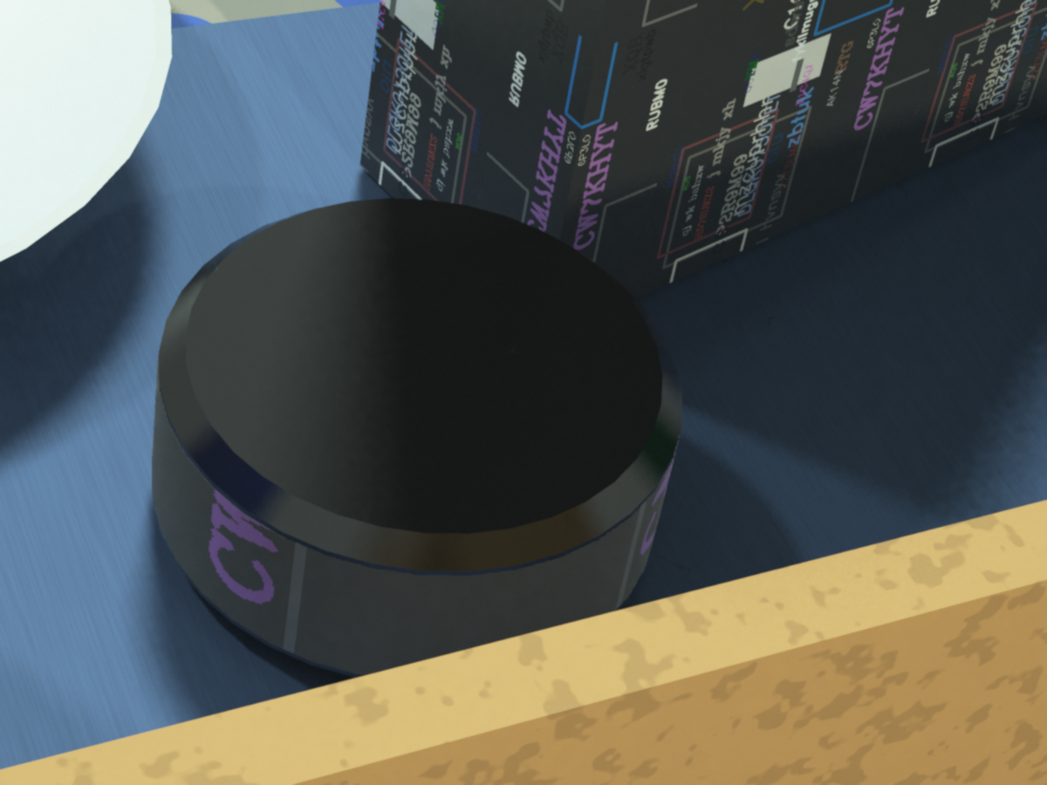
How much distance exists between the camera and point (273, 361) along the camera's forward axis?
426 mm

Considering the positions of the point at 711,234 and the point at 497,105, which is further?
the point at 711,234

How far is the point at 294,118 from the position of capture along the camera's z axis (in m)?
0.525

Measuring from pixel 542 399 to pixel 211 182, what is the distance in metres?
0.109

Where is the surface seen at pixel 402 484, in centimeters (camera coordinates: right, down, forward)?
(-1.8, 1.4, 41.1)

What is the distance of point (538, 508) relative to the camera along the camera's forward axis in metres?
0.411

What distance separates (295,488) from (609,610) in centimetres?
6.0

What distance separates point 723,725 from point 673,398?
21.6 centimetres

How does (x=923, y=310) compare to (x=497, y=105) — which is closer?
(x=497, y=105)

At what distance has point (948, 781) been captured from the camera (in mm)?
245

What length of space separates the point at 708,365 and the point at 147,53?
0.387ft

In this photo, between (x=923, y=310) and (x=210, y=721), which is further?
(x=923, y=310)

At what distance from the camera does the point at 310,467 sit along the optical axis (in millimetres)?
410

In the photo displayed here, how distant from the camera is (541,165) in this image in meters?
0.467

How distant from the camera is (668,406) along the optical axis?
433 millimetres

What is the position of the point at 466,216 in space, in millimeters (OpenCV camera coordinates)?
(-10, -30, 457)

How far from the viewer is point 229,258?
441mm

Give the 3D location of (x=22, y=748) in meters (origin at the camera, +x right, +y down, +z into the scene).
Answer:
(-0.076, 0.054, 0.409)

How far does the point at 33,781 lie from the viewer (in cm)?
19.8

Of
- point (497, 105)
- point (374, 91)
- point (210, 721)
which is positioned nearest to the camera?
point (210, 721)

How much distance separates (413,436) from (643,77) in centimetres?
8.0

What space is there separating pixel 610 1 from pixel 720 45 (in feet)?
0.115

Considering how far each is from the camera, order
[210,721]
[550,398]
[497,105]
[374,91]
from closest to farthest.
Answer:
[210,721], [550,398], [497,105], [374,91]
